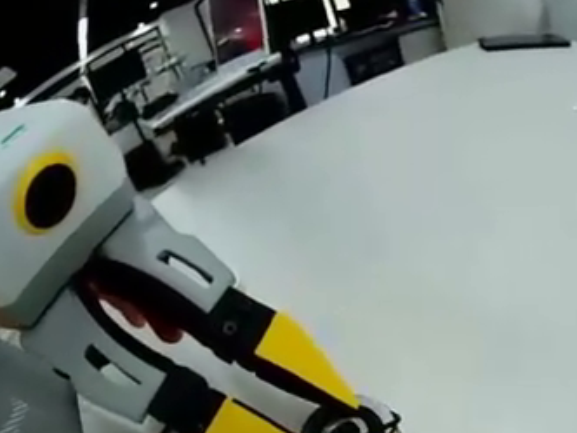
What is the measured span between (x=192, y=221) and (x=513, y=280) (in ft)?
1.078

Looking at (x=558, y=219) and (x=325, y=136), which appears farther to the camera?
(x=325, y=136)

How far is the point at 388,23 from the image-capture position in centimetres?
201.4

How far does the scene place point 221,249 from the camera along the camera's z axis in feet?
1.064

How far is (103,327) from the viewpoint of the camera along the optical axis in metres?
0.124

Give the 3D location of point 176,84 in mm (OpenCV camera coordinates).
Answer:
(-1366, -1561, 4038)

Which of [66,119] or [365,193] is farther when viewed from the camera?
[365,193]

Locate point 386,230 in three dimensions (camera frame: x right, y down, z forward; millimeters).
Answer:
(70, 10, 256)

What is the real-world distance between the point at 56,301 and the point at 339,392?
0.383ft

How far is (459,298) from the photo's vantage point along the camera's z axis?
0.592ft

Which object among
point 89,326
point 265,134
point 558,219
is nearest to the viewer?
point 89,326

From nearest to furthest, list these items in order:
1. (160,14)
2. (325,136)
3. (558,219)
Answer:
(558,219) → (325,136) → (160,14)

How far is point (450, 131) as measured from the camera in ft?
1.187

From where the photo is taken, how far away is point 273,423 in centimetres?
11.5

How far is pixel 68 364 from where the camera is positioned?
0.112 m

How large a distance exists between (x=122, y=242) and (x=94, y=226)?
0.018 m

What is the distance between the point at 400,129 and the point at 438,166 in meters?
0.119

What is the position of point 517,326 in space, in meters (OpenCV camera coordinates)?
(0.111, 0.053, 0.150)

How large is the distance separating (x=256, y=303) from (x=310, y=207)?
19.0cm

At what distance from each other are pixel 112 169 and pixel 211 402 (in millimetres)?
90

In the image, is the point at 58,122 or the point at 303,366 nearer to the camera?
the point at 58,122

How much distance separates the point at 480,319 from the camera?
6.42 inches

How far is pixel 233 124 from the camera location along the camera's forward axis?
249.5 centimetres
